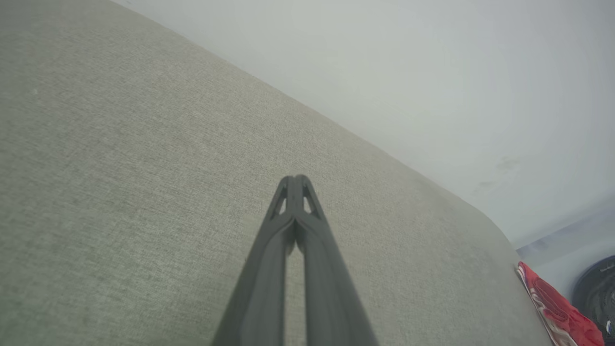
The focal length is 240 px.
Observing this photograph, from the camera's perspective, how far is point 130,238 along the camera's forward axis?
148 millimetres

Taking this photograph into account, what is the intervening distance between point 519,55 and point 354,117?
1.355 ft

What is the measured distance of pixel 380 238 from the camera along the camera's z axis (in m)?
0.280

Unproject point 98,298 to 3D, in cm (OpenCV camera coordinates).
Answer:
(-11.4, 7.4, 12.3)

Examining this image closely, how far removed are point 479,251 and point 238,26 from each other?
2.188ft

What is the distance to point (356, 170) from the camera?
35.7 cm

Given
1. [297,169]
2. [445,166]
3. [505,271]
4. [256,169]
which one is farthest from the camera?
[445,166]

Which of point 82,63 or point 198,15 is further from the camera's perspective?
point 198,15

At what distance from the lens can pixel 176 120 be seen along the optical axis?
233 mm

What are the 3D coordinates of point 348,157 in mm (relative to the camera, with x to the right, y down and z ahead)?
(66, -11, 371)

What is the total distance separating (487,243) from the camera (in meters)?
0.463

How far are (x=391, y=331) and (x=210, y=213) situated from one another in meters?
0.193

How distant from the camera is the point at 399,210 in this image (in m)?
0.344

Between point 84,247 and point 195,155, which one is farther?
point 195,155

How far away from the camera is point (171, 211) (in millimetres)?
173

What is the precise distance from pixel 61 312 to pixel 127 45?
0.963 ft

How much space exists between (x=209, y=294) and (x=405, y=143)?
67.1cm

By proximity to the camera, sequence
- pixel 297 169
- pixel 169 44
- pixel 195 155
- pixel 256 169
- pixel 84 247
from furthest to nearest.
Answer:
pixel 169 44 → pixel 297 169 → pixel 256 169 → pixel 195 155 → pixel 84 247

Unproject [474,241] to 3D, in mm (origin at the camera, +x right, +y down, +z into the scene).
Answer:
(307, 141, 420)

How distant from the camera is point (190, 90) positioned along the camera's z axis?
0.279 m

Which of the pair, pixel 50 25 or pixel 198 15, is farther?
pixel 198 15

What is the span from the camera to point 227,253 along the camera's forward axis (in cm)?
17.6

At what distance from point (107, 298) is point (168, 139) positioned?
132 mm
